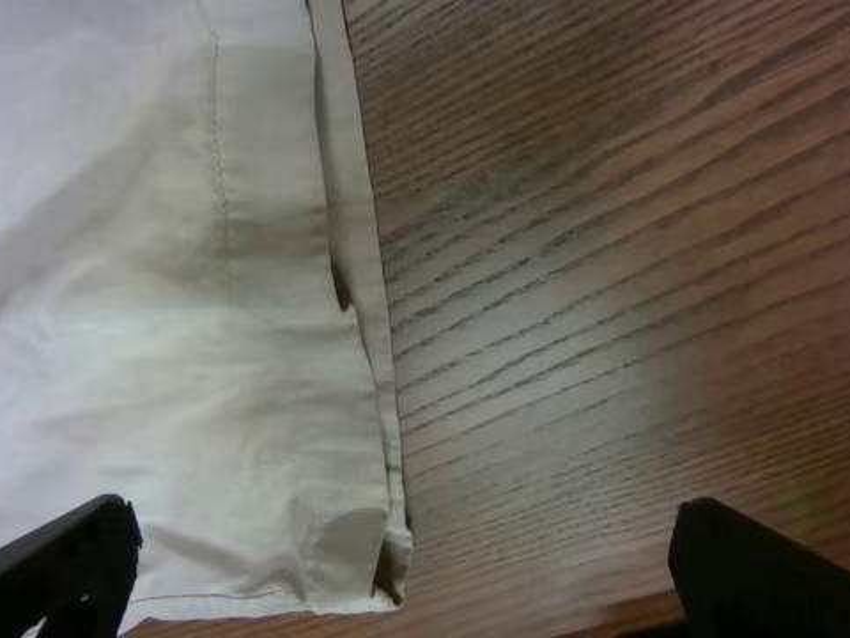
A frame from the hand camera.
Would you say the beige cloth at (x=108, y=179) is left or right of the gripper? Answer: left
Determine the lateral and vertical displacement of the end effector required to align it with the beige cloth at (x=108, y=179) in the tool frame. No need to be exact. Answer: left by 9 cm, up by 4 cm
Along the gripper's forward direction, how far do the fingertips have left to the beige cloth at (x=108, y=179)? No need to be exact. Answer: roughly 9 cm
